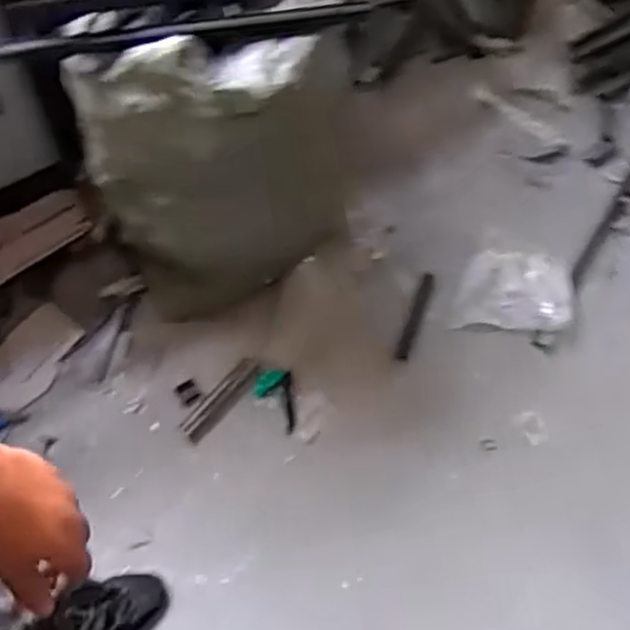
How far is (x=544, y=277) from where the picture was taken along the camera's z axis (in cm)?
164.9

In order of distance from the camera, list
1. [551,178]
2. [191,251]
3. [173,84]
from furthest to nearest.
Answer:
[551,178] → [191,251] → [173,84]

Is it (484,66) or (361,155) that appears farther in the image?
(484,66)

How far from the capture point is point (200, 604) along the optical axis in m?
1.38

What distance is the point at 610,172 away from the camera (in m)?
1.79

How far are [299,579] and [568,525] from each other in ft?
1.65

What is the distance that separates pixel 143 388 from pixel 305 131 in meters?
0.66

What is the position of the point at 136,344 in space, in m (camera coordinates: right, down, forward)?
(-0.368, 0.060, 1.556)

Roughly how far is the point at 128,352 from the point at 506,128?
1031 mm

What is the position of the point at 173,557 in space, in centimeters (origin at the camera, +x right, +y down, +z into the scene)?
(-25.6, 43.4, 140.2)

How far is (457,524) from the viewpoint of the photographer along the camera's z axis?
1.46 metres

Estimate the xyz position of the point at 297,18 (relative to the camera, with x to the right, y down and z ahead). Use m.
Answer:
(-0.026, -0.452, 1.114)

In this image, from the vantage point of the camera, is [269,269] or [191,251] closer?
[191,251]

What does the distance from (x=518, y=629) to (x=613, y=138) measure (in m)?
1.13

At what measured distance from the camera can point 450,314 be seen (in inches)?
62.91

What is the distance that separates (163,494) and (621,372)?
3.072 ft

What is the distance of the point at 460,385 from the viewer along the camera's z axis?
61.01 inches

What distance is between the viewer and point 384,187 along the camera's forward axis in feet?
5.58

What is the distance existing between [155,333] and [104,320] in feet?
0.38

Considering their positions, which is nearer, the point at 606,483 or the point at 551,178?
the point at 606,483

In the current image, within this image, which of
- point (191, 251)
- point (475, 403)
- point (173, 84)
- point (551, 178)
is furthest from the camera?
point (551, 178)

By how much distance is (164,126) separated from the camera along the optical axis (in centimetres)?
107.4

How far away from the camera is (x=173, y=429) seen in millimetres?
1483
